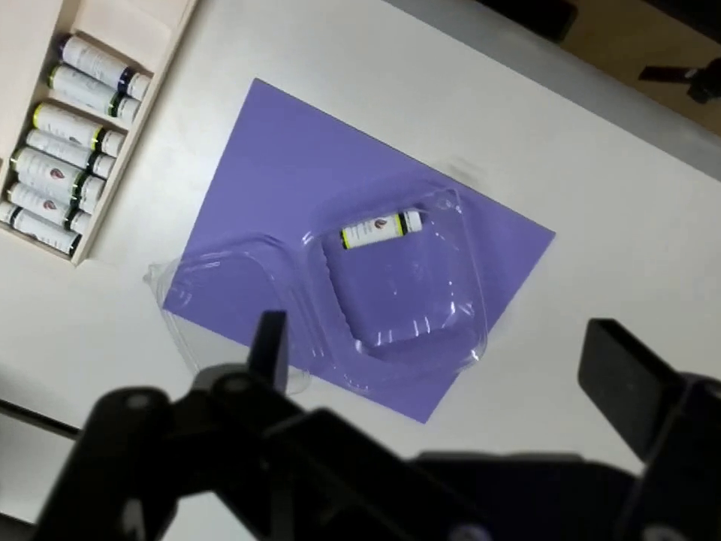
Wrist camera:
<question>the depth at the surface at <302, 243>? A rough figure will do.</question>
<answer>approximately 0.56 m</answer>
<question>depth of the table seen at <528, 150>
A rough figure will do.</question>
<answer>approximately 0.53 m</answer>
<question>Estimate the distance from the camera to the purple mat seen at <273, 164>. A rough figure will do.</question>
<answer>approximately 0.52 m</answer>
<question>in the picture how much farther away the surface at <327, 189> is than the surface at <595, 339>
A rough figure will do.</question>
<answer>approximately 0.38 m</answer>
<question>Estimate the distance from the camera to the surface at <702, 132>. A rough figure will do.</question>
<answer>approximately 0.54 m</answer>
<question>Looking at this photo, what's the depth of the surface at <407, 199>? A rough figure will do.</question>
<answer>approximately 0.54 m</answer>
<question>The surface at <591, 228>: more than 1 m from the lens or not? Return a boolean.</question>
<answer>false</answer>
<question>please estimate depth for the surface at <391, 179>
A rough figure will do.</question>
<answer>approximately 0.53 m</answer>
